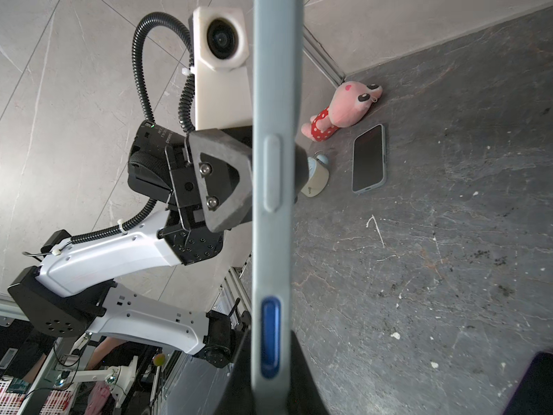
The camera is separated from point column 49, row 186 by 22.4 in.
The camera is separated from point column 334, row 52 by 28.9 in.
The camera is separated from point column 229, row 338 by 19.5 in.
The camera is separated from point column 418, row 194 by 15.6 in.
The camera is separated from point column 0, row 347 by 24.8 in.
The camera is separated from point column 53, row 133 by 21.7 in.
